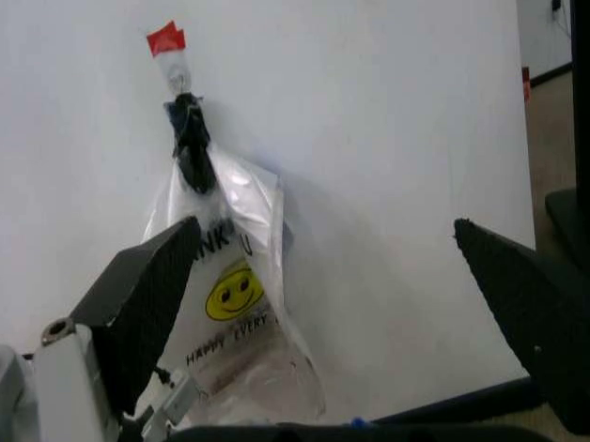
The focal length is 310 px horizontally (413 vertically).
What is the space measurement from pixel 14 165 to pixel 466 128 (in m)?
0.785

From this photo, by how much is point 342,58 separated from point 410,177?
0.181 metres

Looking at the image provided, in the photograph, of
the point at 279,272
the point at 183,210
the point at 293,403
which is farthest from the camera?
the point at 293,403

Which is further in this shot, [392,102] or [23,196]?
[23,196]

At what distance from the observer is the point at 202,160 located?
496 millimetres

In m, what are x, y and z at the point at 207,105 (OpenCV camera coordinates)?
(-0.144, -0.142, 0.500)

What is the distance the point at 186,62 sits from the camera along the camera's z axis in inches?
19.17

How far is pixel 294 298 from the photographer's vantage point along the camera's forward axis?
565 millimetres

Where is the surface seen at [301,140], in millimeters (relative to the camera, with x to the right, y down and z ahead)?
(10, -99, 503)

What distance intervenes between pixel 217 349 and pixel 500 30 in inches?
23.18

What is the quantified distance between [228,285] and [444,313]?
1.279 ft

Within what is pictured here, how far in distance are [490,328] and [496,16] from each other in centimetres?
39.3

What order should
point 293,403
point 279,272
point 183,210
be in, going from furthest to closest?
point 293,403 → point 183,210 → point 279,272

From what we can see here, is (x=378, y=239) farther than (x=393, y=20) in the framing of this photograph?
Yes

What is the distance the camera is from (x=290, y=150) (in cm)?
50.7

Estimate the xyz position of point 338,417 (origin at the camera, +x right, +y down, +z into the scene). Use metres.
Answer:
(0.089, 0.299, 0.619)

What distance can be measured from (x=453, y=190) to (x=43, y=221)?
74.1 centimetres

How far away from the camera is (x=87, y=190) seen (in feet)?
1.806

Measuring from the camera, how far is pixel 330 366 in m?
0.595

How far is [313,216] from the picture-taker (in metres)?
0.530

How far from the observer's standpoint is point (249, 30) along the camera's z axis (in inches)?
18.51

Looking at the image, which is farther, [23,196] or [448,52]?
[23,196]

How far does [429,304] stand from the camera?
0.552m
